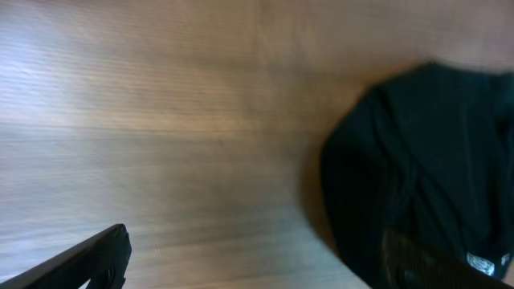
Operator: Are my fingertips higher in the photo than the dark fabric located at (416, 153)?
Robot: no
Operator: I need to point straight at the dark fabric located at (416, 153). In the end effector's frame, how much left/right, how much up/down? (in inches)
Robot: right 5.3 in and down 1.2 in
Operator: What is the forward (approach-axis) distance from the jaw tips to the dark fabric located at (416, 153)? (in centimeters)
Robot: about 12.3 cm
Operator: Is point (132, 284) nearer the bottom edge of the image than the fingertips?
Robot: yes
